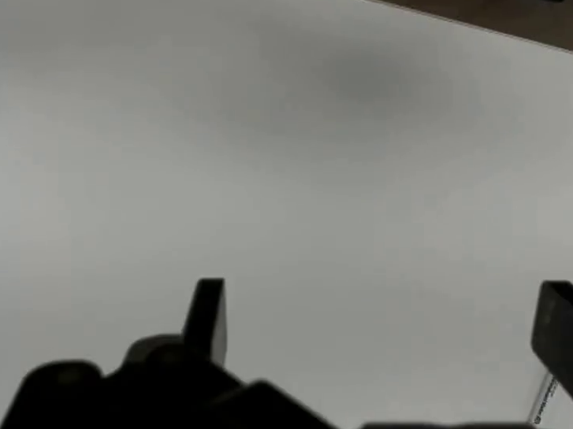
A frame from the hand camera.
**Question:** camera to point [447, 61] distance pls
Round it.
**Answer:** It's roughly 48 cm from the lens.

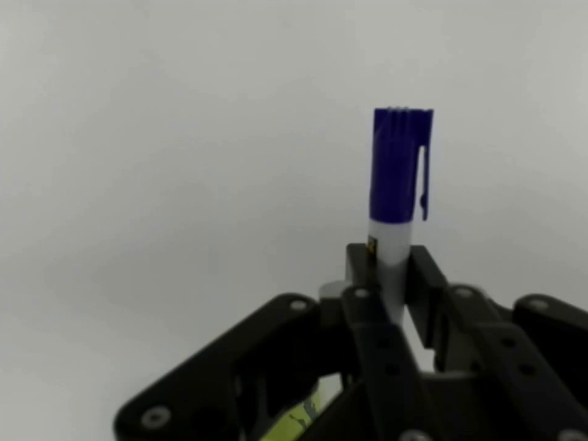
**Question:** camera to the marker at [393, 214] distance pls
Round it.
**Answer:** It's roughly 15 cm from the lens.

